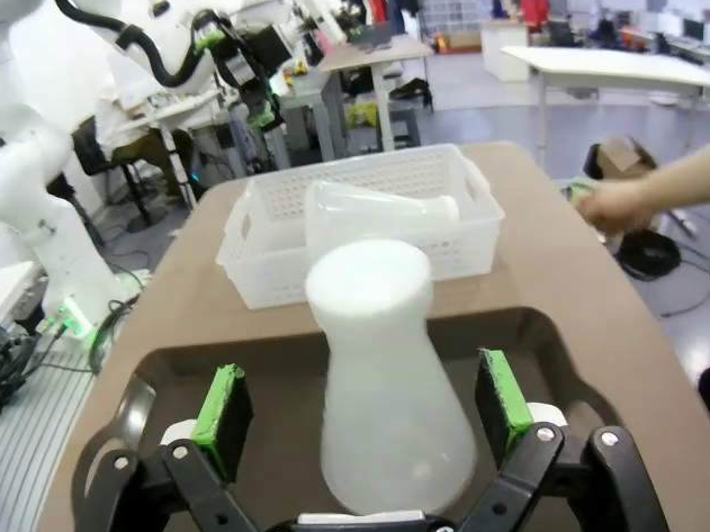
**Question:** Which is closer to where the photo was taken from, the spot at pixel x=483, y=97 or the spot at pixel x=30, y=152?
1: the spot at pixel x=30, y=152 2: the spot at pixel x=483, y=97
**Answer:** 1

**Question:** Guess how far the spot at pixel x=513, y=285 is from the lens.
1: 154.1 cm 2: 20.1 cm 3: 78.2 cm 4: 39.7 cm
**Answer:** 4

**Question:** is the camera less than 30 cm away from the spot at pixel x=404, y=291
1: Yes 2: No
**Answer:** 1

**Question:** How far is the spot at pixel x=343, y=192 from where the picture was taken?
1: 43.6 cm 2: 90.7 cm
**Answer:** 1

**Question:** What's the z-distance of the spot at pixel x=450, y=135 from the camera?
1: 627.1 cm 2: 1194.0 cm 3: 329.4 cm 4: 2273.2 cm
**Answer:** 3

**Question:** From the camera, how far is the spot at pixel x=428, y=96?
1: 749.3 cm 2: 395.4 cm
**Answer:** 2

